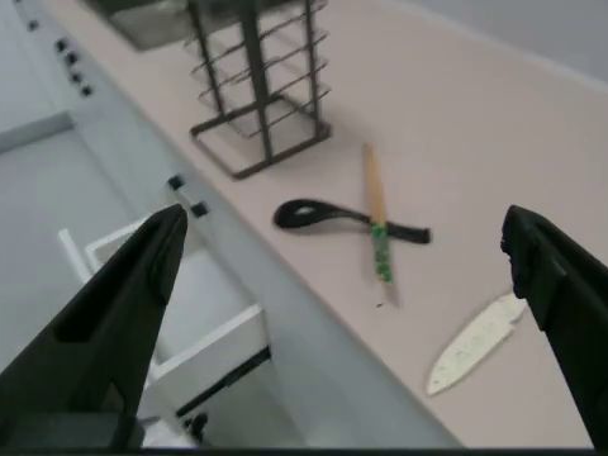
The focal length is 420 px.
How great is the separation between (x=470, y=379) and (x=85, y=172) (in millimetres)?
1599

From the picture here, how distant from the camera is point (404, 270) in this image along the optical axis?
398 mm

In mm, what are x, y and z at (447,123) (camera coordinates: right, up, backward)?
(197, 143, -559)

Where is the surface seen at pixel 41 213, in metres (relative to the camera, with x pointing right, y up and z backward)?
(-0.931, 0.051, -1.486)

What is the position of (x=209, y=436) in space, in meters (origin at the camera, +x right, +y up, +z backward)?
(-0.232, -0.514, -1.020)

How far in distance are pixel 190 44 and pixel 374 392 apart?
2.066ft

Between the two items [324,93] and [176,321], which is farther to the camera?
[176,321]

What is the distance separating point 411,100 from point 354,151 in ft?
0.495

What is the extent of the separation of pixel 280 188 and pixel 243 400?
76.0cm

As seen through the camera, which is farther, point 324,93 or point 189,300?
point 189,300

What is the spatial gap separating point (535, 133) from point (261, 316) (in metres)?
0.500

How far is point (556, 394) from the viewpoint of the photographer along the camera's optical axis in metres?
0.318

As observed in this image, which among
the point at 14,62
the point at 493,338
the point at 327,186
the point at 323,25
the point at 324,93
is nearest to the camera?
the point at 493,338

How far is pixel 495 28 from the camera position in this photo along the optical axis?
2.414 ft

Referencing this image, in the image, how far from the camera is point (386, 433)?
461 mm

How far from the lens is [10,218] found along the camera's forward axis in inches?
58.76

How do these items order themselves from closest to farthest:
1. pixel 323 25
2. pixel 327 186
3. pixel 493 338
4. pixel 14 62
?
1. pixel 493 338
2. pixel 327 186
3. pixel 323 25
4. pixel 14 62

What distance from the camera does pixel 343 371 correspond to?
48.4 centimetres

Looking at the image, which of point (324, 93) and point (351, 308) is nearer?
point (351, 308)

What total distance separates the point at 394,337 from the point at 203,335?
0.530 m

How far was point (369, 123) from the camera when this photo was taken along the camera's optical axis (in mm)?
560

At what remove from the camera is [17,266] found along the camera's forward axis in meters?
1.371

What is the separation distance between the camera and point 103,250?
79.0 centimetres
